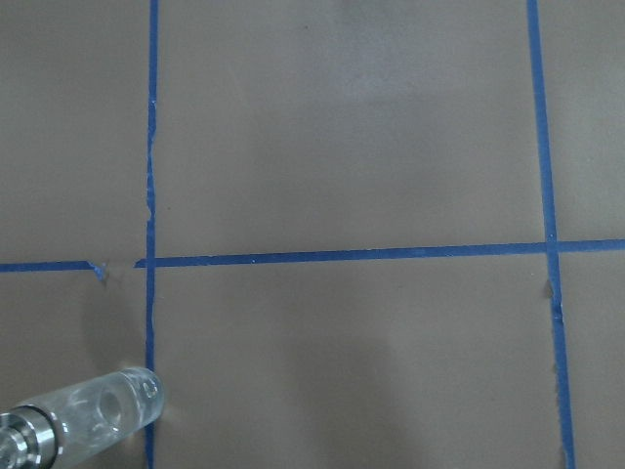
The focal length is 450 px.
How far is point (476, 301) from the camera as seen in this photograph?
42.8cm

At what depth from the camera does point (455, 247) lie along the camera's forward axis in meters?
0.436

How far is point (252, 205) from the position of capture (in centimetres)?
47.0

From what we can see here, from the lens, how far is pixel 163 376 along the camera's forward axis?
46.8cm

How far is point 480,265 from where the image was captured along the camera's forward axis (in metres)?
0.431

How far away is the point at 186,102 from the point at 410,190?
260 millimetres

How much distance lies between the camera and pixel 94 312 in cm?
48.6

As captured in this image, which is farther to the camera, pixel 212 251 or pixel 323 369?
pixel 212 251

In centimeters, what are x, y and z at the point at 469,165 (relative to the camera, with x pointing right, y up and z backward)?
(15.2, 6.6, -44.1)

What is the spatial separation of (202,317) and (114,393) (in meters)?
0.106

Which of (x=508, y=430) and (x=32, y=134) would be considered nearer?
(x=508, y=430)

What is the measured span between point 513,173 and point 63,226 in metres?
0.476

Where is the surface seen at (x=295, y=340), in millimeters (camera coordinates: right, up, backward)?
(-18, -107, -451)

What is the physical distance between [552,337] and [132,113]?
48.6 cm

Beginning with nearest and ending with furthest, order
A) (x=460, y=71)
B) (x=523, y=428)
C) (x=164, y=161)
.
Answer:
1. (x=523, y=428)
2. (x=460, y=71)
3. (x=164, y=161)

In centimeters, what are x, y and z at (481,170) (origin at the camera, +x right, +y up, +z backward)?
(16.3, 6.1, -43.8)

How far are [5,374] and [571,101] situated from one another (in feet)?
2.149

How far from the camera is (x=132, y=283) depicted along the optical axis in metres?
0.483

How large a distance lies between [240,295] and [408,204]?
7.60 inches

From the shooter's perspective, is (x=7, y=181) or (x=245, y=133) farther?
(x=7, y=181)

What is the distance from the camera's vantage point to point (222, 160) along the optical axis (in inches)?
18.89

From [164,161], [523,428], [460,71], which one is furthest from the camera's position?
[164,161]

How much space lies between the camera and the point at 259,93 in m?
0.480
